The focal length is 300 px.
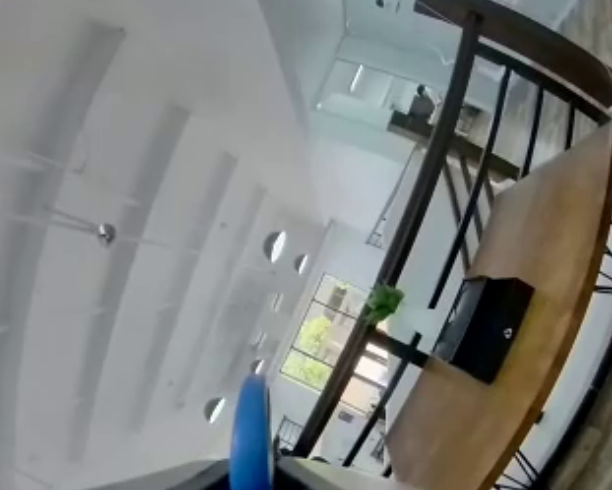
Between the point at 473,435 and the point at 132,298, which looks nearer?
the point at 473,435

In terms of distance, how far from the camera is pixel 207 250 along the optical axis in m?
4.931

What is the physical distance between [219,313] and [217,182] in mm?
2681

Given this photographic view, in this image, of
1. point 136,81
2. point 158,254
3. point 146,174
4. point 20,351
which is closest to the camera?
point 20,351

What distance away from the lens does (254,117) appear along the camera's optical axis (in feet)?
10.994

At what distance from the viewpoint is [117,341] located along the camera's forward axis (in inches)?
135.49

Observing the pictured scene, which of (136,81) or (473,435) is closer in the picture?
(473,435)

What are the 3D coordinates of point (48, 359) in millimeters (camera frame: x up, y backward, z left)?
(-1127, -2365, 2811)

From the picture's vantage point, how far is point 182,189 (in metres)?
4.025

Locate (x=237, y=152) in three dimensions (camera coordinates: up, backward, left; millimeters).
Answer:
(1500, -4729, 1059)

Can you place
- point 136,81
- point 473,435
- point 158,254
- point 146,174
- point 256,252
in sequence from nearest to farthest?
point 473,435
point 136,81
point 146,174
point 158,254
point 256,252

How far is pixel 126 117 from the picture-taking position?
110.30 inches

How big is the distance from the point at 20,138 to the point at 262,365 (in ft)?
23.051

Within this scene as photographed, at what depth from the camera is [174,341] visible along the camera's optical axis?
183.19 inches

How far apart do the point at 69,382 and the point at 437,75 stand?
6313 millimetres

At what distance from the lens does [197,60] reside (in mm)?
2501

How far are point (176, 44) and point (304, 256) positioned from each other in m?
5.506

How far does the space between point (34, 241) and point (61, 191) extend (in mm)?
512

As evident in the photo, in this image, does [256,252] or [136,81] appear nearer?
[136,81]

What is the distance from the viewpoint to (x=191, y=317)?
502.8 cm

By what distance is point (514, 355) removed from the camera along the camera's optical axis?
56.8cm

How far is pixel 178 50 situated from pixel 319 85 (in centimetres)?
221.5

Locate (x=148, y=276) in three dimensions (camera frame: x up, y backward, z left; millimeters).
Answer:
(-375, -3797, 2184)
